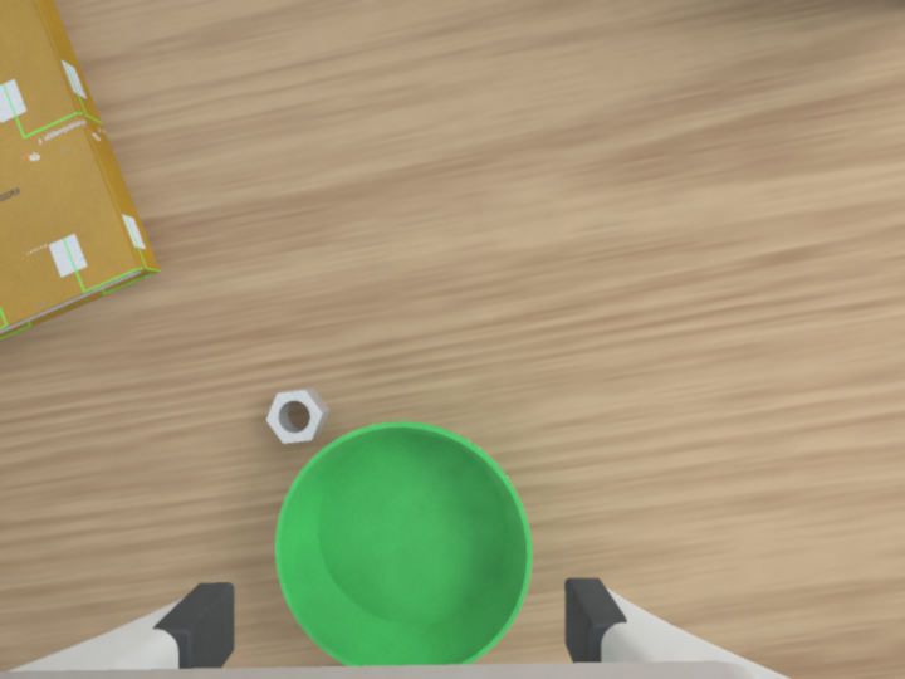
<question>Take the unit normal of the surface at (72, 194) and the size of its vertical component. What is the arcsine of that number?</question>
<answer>90°.</answer>
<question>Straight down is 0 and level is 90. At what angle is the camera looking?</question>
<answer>4°.</answer>
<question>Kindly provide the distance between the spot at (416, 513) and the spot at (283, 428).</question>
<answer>5.1 centimetres.</answer>
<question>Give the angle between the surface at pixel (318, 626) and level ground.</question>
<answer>82°.</answer>
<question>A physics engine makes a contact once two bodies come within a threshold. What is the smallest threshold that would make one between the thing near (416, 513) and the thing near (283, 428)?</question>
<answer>0.8 centimetres.</answer>
